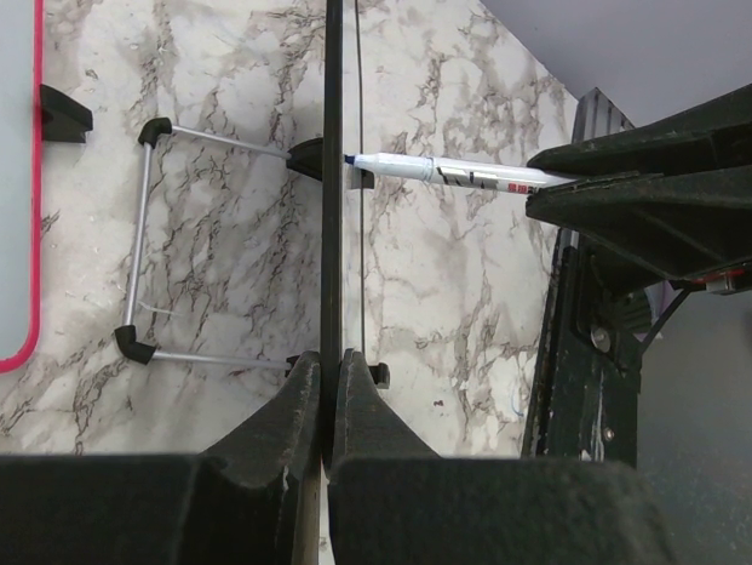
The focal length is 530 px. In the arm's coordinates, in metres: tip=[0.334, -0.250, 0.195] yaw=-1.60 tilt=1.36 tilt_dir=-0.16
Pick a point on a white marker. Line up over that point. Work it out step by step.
White marker: at (438, 170)
Going straight down, the gripper lands at: (177, 453)
Gap right in the picture ~ 0.040 m
Gap up in the picture ~ 0.080 m
Picture right, in the arm's axes = (cos(yaw), sin(yaw)) = (cos(-1.60), sin(-1.60)) = (-0.029, -1.000)
Picture up, in the arm's axes = (-sin(yaw), cos(yaw)) = (1.000, -0.029)
Move = gap right * picture right + gap up * picture up = 0.040 * (-0.029, -1.000) + 0.080 * (1.000, -0.029) = (0.079, -0.042) m
Target = tip + move = (0.334, -0.250) + (0.079, -0.042) = (0.413, -0.292) m
Distance to move = sqrt(0.079**2 + (-0.042)**2) = 0.089 m
Lined up to begin with (within 0.02 m)? 0.089 >= 0.02, so no
